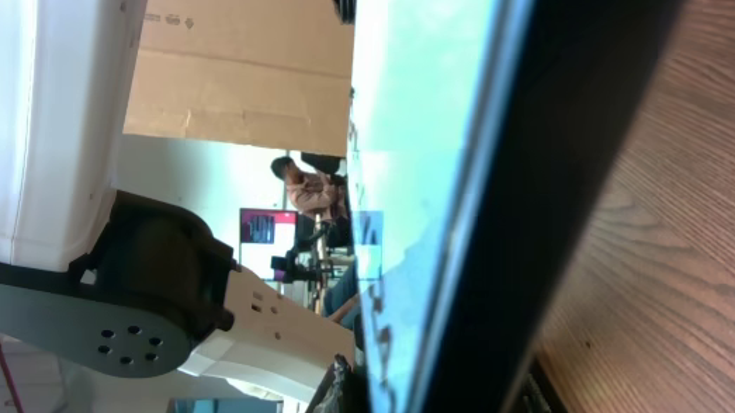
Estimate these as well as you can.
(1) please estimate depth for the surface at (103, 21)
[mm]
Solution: 183 mm
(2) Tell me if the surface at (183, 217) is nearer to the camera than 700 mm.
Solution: Yes
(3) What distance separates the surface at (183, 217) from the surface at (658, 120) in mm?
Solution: 348 mm
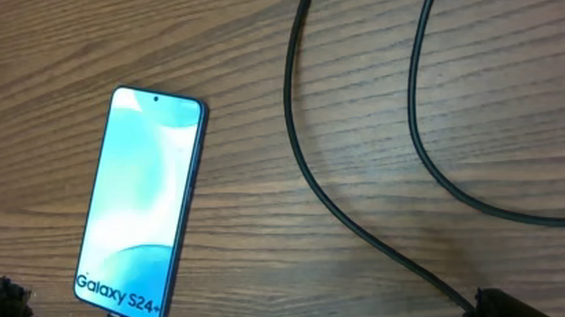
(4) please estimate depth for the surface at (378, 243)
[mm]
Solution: 264 mm
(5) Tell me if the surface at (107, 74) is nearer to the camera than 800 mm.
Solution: Yes
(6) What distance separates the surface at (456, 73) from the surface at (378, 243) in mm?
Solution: 110 mm
